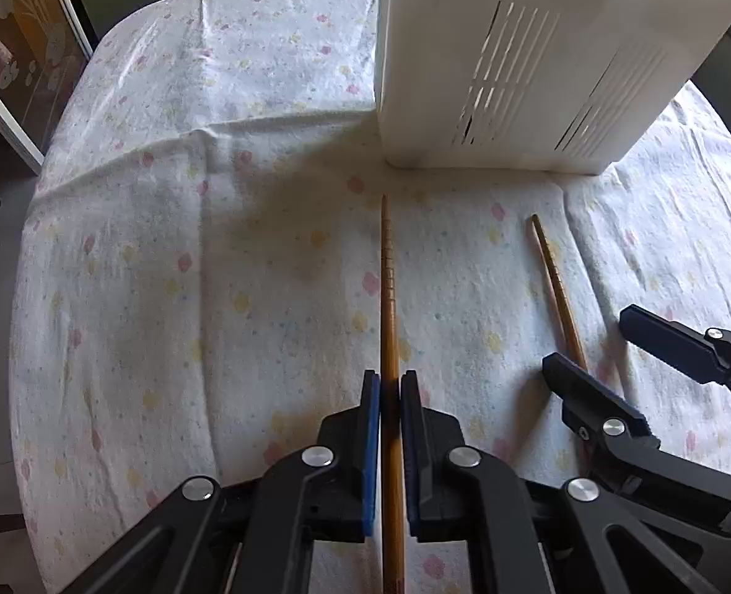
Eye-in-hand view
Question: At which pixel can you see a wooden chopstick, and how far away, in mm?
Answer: (388,280), 147 mm

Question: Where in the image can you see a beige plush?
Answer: Beige plush not visible

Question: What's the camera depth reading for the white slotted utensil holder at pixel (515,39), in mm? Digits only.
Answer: 101

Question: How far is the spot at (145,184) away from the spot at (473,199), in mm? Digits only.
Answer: 168

